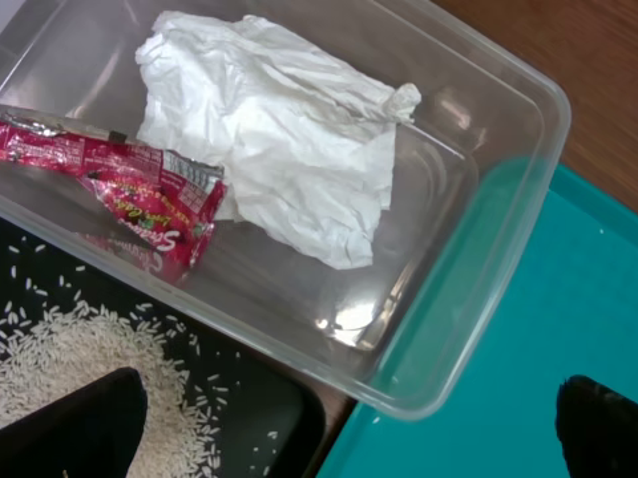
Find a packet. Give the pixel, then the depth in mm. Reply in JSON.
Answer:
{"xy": [126, 186], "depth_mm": 270}

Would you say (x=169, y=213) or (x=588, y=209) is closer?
(x=169, y=213)

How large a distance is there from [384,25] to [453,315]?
16.2cm

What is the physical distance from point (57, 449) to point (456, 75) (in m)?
0.240

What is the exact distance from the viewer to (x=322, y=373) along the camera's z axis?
19.2 cm

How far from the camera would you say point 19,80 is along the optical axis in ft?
0.939

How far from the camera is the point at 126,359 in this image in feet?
0.903

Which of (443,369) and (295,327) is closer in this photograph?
(443,369)

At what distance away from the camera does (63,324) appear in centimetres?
27.4

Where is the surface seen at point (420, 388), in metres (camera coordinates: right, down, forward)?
(0.048, 0.071, 0.200)

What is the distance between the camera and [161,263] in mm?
273

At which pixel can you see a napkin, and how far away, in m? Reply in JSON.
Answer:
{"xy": [286, 133], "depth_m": 0.277}

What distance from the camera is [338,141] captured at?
0.284m

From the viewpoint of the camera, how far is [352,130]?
278 mm

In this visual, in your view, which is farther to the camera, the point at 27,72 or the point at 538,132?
the point at 27,72

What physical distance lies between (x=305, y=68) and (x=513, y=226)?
145mm

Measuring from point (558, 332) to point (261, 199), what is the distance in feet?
0.769

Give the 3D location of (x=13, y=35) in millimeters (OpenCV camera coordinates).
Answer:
(-184, -124, 275)

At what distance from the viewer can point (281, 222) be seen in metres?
0.259
